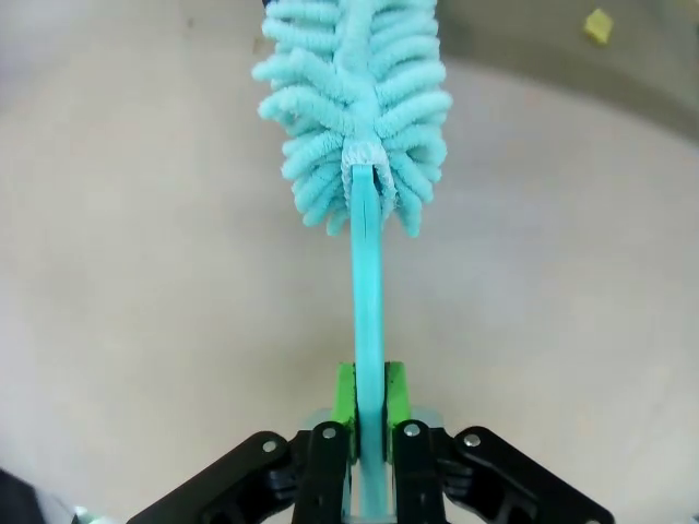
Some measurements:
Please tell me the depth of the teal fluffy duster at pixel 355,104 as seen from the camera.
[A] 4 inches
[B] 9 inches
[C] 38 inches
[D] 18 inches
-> A
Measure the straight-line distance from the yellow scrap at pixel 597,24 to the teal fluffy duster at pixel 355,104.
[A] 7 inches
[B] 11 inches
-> B
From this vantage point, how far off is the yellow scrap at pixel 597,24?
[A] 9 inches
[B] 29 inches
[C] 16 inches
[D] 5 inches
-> A
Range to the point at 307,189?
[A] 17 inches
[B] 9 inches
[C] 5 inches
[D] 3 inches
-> C
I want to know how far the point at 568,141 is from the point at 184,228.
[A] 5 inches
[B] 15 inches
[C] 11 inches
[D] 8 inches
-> C
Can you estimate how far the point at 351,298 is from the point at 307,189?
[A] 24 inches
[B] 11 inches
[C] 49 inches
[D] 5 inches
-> D
